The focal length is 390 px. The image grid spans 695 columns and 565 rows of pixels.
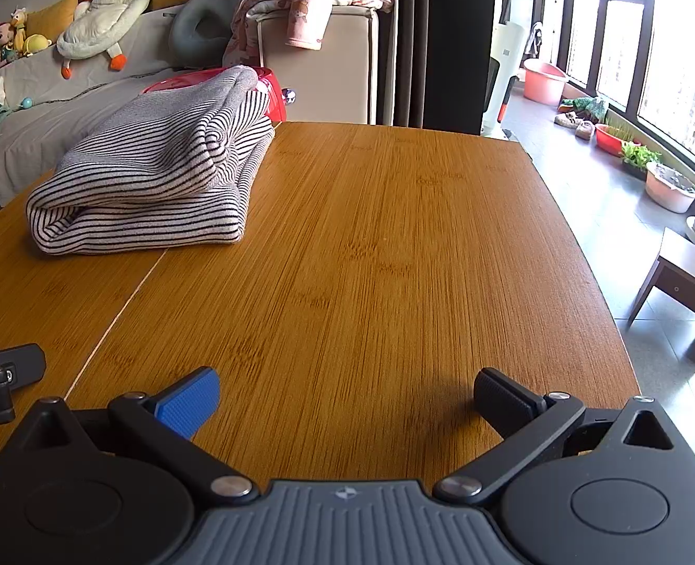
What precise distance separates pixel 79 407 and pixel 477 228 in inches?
9.96

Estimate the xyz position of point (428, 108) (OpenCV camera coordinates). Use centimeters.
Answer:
(27.5, -58.6, 120.4)

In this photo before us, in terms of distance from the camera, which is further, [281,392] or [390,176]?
[390,176]

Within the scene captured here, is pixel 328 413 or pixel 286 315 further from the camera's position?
pixel 286 315

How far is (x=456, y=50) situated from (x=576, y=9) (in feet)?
9.902

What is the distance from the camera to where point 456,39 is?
1.058m

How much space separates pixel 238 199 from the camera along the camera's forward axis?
231 mm

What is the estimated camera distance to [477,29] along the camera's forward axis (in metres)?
1.049

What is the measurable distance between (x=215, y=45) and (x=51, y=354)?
1330 mm

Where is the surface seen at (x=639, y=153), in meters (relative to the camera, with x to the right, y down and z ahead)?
(1.694, -0.744, 1.696)

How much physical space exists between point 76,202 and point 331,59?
0.663 meters

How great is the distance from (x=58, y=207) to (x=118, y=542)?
0.799 feet

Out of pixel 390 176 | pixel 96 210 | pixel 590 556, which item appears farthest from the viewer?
pixel 390 176

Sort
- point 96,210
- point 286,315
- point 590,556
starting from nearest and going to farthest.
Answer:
point 590,556, point 286,315, point 96,210

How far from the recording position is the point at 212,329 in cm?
18.1

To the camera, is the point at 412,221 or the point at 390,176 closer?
the point at 412,221

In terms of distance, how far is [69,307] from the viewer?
0.189 meters

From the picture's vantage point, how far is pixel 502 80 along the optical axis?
1.432 metres

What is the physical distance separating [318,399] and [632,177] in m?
2.344

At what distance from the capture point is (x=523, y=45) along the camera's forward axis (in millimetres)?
1317

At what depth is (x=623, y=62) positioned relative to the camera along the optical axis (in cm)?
208.4

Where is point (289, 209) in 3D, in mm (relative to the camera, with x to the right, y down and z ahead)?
(-40, -51, 265)

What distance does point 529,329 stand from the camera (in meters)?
0.180
